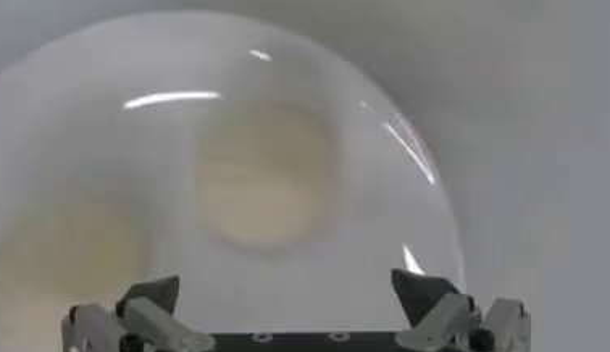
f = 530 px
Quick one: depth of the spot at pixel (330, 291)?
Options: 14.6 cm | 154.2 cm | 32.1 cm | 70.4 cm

32.1 cm

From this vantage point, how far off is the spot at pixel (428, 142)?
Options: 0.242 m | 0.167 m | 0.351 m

0.351 m

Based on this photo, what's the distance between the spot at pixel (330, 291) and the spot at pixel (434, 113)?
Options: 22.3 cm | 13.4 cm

13.4 cm

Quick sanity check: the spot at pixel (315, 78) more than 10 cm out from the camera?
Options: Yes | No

Yes

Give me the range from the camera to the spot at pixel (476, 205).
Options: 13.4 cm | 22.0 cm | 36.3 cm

36.3 cm

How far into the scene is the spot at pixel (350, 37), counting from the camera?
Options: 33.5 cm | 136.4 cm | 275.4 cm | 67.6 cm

33.5 cm

